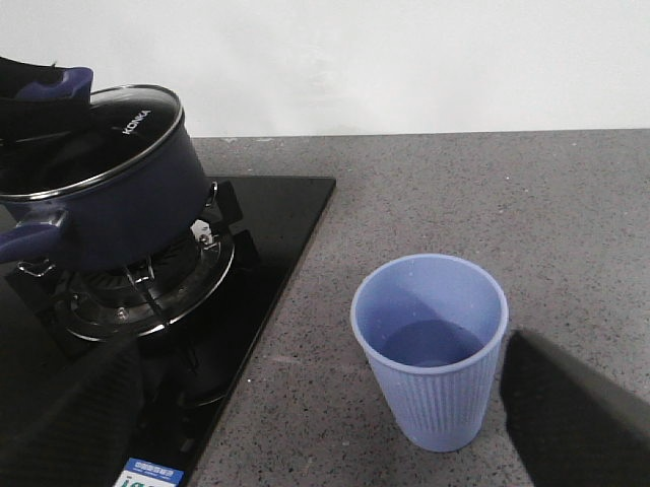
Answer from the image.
Q1. Does aligning the hand with the light blue ribbed cup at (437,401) involve moving right? (Y/N)
A1. Y

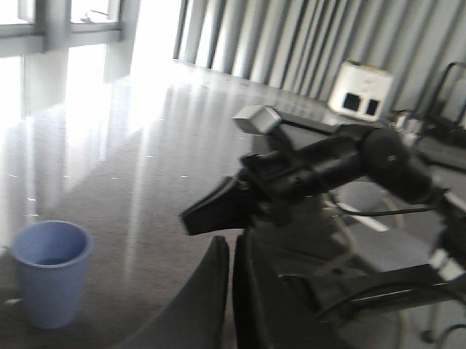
Q2. Does aligning the hand with the light blue ribbed cup involve moving right? (Y/N)
A2. N

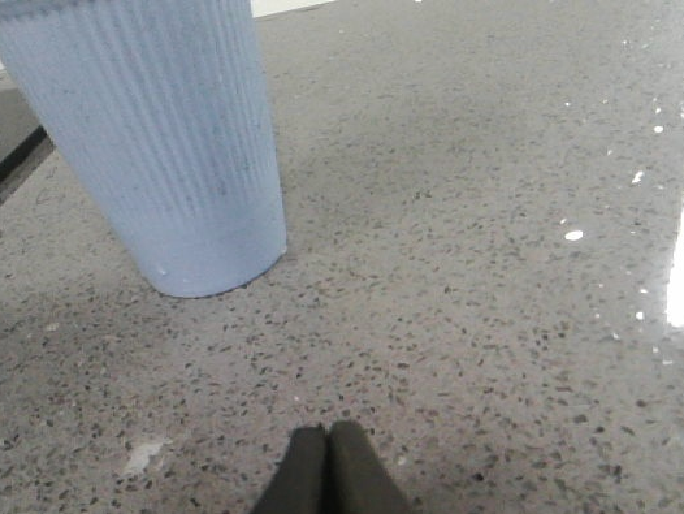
Q3. Does aligning the hand with the light blue ribbed cup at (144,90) involve moving right? (Y/N)
A3. N

